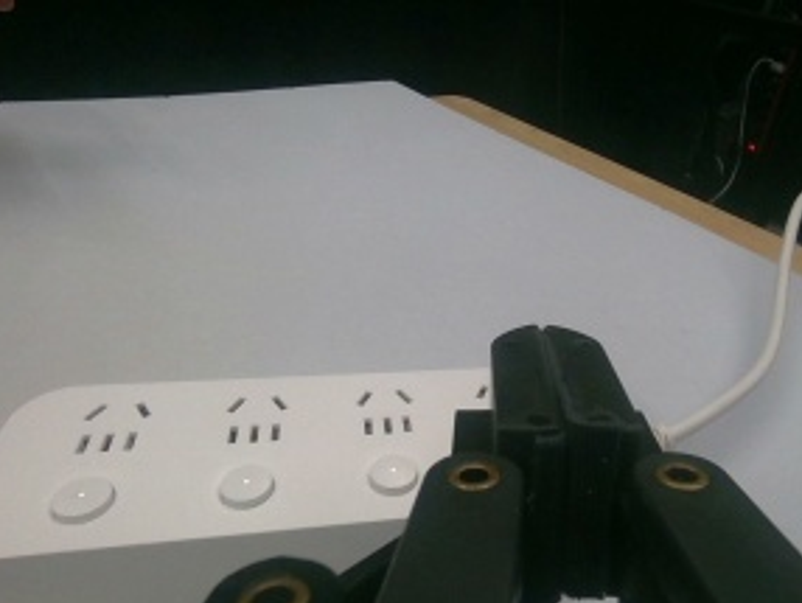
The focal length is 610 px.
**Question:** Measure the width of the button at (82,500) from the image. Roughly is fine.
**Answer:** 16 millimetres

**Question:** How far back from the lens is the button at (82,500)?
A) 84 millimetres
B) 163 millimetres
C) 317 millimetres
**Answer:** B

